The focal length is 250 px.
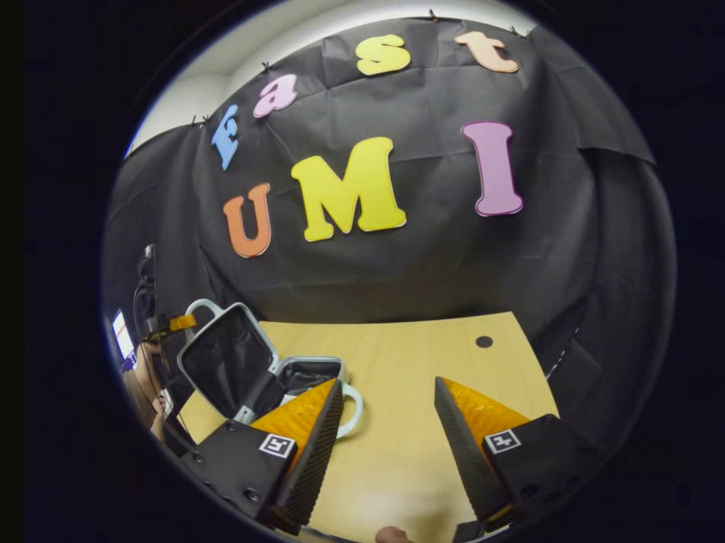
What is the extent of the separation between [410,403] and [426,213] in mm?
587

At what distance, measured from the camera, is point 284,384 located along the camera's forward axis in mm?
602

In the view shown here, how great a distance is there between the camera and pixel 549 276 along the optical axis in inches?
24.42

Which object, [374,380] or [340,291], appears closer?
[374,380]

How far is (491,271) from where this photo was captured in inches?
26.69

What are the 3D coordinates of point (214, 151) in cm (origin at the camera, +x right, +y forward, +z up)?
(-76.0, 87.0, 66.6)

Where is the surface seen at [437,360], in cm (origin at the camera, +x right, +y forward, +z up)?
(20.6, 60.5, -28.5)

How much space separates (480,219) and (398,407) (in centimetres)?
62.5

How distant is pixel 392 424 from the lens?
0.432 m

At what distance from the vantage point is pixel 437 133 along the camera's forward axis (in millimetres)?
561

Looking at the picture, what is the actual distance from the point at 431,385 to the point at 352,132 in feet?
2.847

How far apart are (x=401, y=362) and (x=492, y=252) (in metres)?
0.468

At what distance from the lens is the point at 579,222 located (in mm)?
523

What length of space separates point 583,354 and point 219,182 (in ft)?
5.992

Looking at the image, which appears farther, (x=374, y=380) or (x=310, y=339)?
(x=310, y=339)

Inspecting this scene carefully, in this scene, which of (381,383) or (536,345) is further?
(536,345)

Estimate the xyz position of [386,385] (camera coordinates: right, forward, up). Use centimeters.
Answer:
(5.4, 55.8, -34.1)

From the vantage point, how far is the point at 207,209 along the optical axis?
3.272ft

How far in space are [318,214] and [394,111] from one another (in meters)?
0.463

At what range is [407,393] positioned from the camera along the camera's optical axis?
20.31 inches

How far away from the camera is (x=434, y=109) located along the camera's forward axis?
1.759 ft
